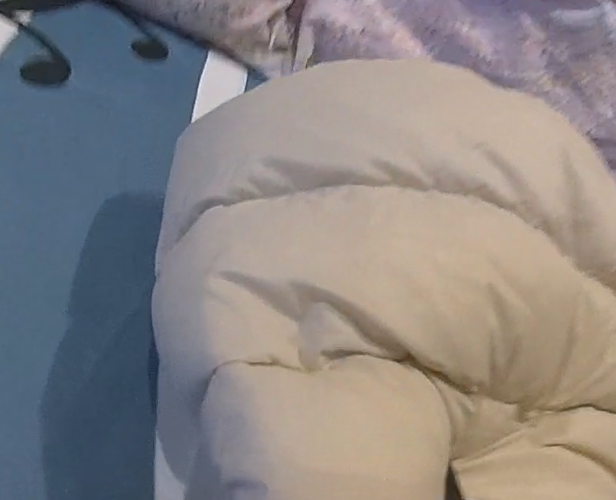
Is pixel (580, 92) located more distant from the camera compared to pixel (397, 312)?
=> Yes.
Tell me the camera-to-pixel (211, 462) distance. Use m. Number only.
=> 0.087
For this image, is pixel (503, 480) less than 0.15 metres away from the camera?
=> Yes.
